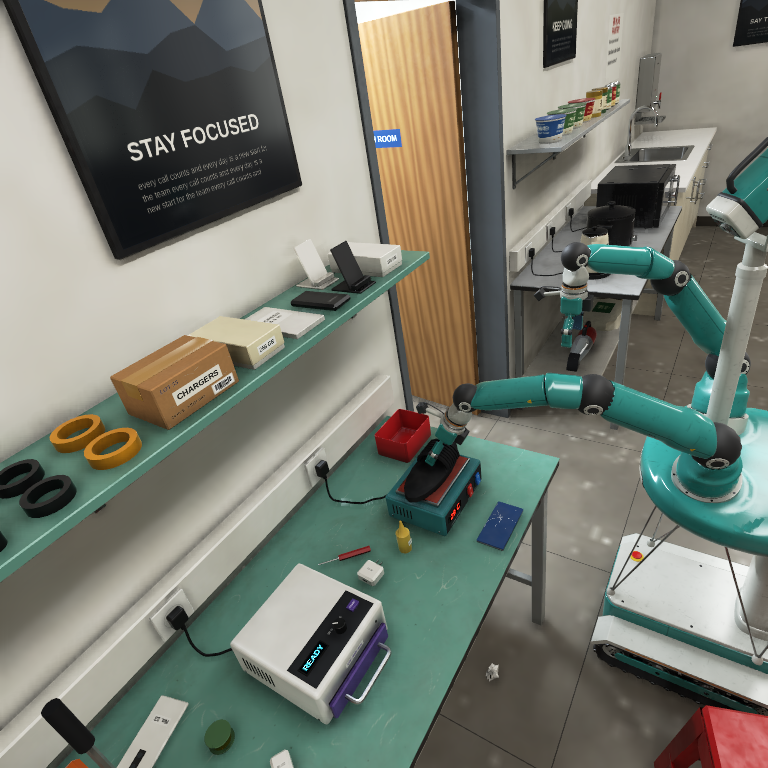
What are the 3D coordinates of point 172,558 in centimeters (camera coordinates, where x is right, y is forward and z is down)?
(-48.2, 118.7, 39.8)

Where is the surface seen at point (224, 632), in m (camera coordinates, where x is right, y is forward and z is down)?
(-0.377, 1.231, 0.587)

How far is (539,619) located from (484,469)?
781 mm

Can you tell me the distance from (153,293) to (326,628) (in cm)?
76.5

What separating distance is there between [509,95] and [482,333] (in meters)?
1.137

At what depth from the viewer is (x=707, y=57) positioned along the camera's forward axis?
14.890 feet

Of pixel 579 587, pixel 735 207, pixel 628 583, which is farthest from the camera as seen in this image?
pixel 579 587

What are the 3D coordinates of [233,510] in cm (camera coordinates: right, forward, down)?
(-38.2, 132.3, 32.1)

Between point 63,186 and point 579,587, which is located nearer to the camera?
point 63,186

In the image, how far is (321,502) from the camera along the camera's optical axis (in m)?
1.552

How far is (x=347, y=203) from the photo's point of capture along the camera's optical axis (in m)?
1.488

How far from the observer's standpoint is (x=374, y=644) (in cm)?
109.2

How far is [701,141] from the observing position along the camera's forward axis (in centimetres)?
433.5

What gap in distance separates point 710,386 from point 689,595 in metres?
0.747

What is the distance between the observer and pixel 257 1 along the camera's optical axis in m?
1.097

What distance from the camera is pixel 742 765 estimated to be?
1.146 meters

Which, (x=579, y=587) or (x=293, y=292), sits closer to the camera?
(x=293, y=292)

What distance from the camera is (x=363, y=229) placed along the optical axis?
5.162ft

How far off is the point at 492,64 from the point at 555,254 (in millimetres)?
1144

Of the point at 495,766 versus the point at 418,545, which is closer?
the point at 418,545

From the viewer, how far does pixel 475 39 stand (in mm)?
2116

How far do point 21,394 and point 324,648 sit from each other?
72.4cm

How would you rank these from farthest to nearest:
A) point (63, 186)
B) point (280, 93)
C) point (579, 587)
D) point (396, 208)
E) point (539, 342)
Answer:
point (539, 342) → point (396, 208) → point (579, 587) → point (280, 93) → point (63, 186)
